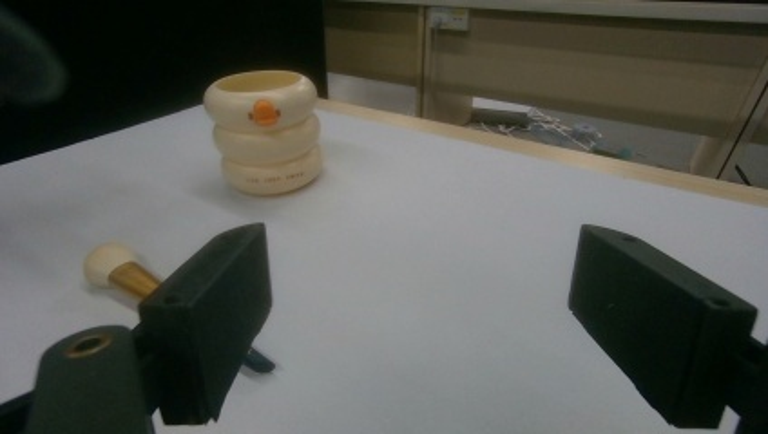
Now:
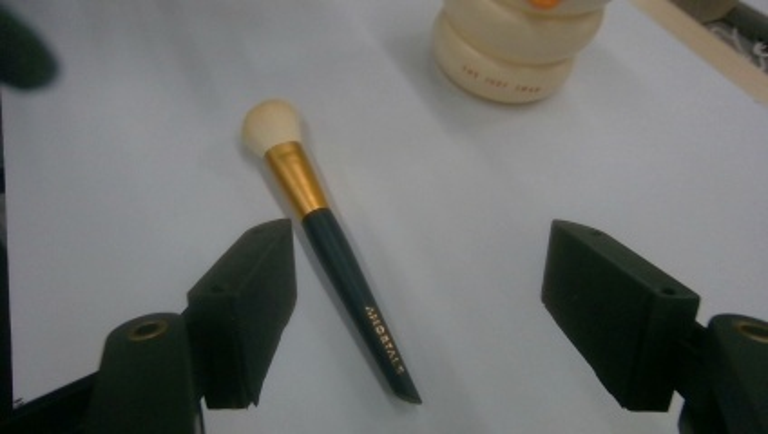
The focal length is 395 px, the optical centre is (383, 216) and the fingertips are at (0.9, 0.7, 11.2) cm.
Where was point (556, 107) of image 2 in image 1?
[327, 182]
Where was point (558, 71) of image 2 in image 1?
[312, 159]
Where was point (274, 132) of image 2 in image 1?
[111, 260]
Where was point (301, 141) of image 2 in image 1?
[137, 261]
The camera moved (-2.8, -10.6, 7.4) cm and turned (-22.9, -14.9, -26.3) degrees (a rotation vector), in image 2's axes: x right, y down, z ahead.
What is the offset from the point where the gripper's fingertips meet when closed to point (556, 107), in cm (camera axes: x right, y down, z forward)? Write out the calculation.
In image 1: (327, 182)
Lens distortion: small
Without the rotation = (327, 182) rotated by (22.9, 14.9, 26.3) degrees = (491, 12)
Disparity in y = 12 − 107 = -95 px
Pixels from centre = 12 − 216 = -204 px
Depth = (focal length × move down − pixels from centre × move ahead) ÷ disparity = (395 × (-10.6) − (-204) × 7.4) ÷ (-95) = (-4187 − (-1509.6)) ÷ (-95) = -2677.4 ÷ (-95) = 28.2 cm
Right of the camera ≈ 12.5 cm
Down from the camera ≈ -7.9 cm
From the fingertips = (right, down, depth) − fingertips = (12.5, -7.9, 28.2) − (0.9, 0.7, 11.2) = (11.6, -8.6, 17.0) cm
Would the fingertips close on that exact spot? no
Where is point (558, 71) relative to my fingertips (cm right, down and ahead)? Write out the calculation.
In image 1: (312, 159)
Lens distortion: small
Without the rotation = (312, 159) rotated by (22.9, 14.9, 26.3) degrees = (488, -23)
Disparity in y = -23 − 71 = -94 px
Pixels from centre = -23 − 216 = -239 px
Depth = (focal length × move down − pixels from centre × move ahead) ÷ disparity = (395 × (-10.6) − (-239) × 7.4) ÷ (-94) = (-4187 − (-1768.6)) ÷ (-94) = -2418.4 ÷ (-94) = 25.7 cm
Right of the camera = (x − centre x) × depth ÷ focal length = (558 − 383) × 25.7 ÷ 395 = 11.4 cm
Down from the camera = (y − centre y) × depth ÷ focal length = (71 − 216) × 25.7 ÷ 395 = -9.4 cm
From the fingertips = (right, down, depth) − fingertips = (11.4, -9.4, 25.7) − (0.9, 0.7, 11.2) = (10.5, -10.1, 14.5) cm
Would the fingertips close on that exact spot? no
